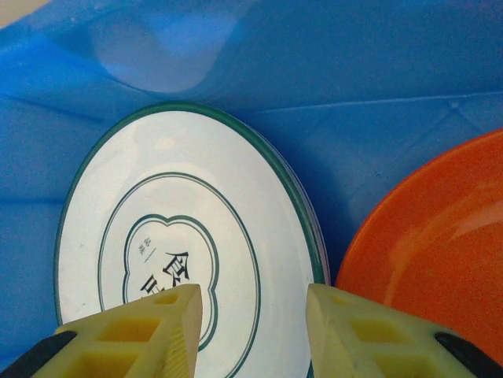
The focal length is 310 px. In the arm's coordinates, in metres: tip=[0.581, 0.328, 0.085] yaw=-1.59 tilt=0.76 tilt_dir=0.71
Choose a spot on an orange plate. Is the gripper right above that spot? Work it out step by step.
Orange plate: at (440, 244)
Where the gripper would land: (295, 281)
Error right in the picture ≈ 0.048 m
Error up in the picture ≈ 0.016 m
Picture right, in the arm's axes = (cos(yaw), sin(yaw)) = (cos(-1.59), sin(-1.59)) = (-0.019, -1.000)
Picture up, in the arm's axes = (-sin(yaw), cos(yaw)) = (1.000, -0.019)
Move = error right × picture right + error up × picture up = 0.048 × (-0.019, -1.000) + 0.016 × (1.000, -0.019) = (0.015, -0.048) m
Goal = tip + move = (0.581, 0.328) + (0.015, -0.048) = (0.596, 0.280) m
Length of the move = √(0.015² + (-0.048)²) = 0.050 m
Lined up (within 0.02 m)? 0.050 ≥ 0.02, so no
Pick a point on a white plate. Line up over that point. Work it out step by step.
White plate: at (181, 228)
Where the gripper would land: (295, 281)
Error right in the picture ≈ -0.067 m
Error up in the picture ≈ 0.018 m
Picture right, in the arm's axes = (cos(yaw), sin(yaw)) = (cos(-1.59), sin(-1.59)) = (-0.019, -1.000)
Picture up, in the arm's axes = (-sin(yaw), cos(yaw)) = (1.000, -0.019)
Move = error right × picture right + error up × picture up = -0.067 × (-0.019, -1.000) + 0.018 × (1.000, -0.019) = (0.019, 0.067) m
Goal = tip + move = (0.581, 0.328) + (0.019, 0.067) = (0.600, 0.395) m
Length of the move = √(0.019² + 0.067²) = 0.070 m
Lined up before moving (within 0.02 m)? 0.070 ≥ 0.02, so no
